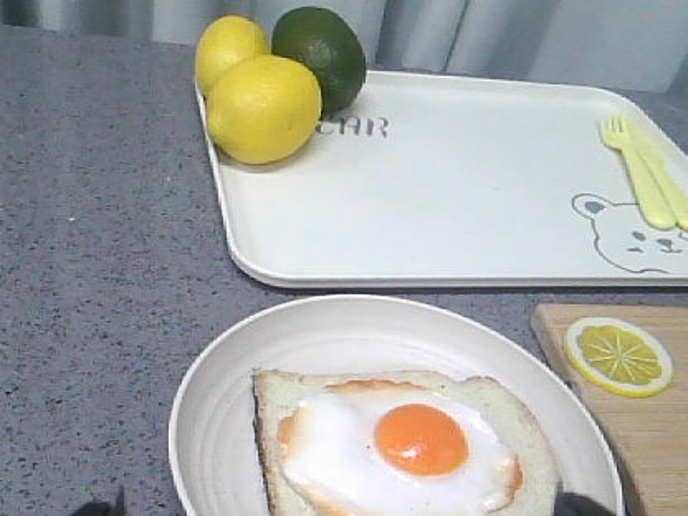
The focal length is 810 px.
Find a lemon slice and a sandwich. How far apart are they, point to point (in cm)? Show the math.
Lemon slice: pixel (619, 354), depth ≈ 43.6 cm
Sandwich: pixel (401, 468), depth ≈ 33.7 cm
Difference across the image ≈ 13.4 cm
Depth difference = 43.6 - 33.7 = 9.9 cm
Straight-line distance = √(difference across the image² + depth difference²) = √(13.4² + 9.9²) = 16.7 cm
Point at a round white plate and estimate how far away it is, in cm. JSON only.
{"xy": [222, 445], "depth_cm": 35.6}
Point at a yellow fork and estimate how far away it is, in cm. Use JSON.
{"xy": [640, 172], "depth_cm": 61.9}
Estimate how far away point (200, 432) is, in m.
0.352
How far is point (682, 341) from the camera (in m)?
0.460
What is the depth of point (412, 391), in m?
0.373
